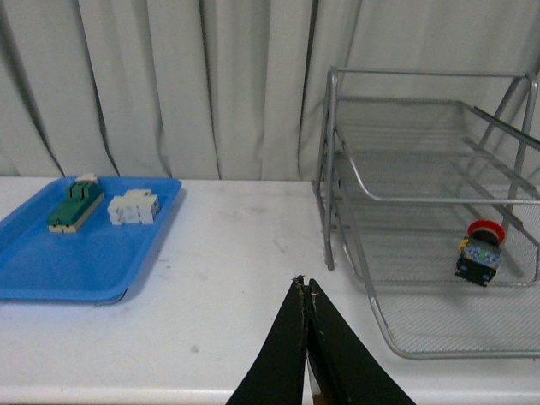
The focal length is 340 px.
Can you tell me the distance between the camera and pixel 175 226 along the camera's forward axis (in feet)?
1.97

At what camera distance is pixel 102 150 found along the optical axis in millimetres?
691

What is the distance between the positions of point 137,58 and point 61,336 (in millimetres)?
447

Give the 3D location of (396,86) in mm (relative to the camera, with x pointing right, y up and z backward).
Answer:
(229, 209, -619)

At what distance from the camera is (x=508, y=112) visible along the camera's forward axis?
1.855 feet

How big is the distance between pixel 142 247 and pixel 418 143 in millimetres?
542

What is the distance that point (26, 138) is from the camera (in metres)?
0.67

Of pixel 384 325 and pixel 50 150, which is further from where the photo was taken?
pixel 50 150

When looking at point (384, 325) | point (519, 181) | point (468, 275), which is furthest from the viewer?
point (519, 181)

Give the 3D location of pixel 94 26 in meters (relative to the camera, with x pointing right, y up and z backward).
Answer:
(-0.289, 0.289, -0.560)

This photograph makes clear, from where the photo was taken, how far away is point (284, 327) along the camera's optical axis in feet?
0.25

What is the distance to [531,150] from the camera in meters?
0.47

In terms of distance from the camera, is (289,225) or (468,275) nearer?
(468,275)

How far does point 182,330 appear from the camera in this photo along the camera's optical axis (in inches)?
16.08

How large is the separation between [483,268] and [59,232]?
2.054 feet

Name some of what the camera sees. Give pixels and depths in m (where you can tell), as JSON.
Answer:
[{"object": "white block", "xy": [132, 206], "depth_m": 0.592}, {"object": "blue tray", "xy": [81, 262]}]

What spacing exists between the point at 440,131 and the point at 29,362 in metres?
0.73

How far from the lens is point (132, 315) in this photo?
0.43 meters
